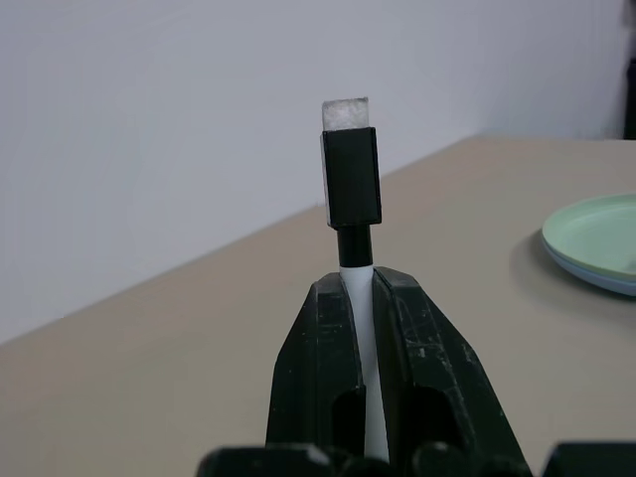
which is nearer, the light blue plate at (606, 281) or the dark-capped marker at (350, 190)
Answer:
dark-capped marker
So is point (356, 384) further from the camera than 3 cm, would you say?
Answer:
Yep
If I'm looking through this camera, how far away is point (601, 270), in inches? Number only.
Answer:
13.1
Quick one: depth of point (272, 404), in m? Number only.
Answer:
0.063
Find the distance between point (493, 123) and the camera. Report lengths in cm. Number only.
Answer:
85.6
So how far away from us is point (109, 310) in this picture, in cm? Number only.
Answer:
53.2
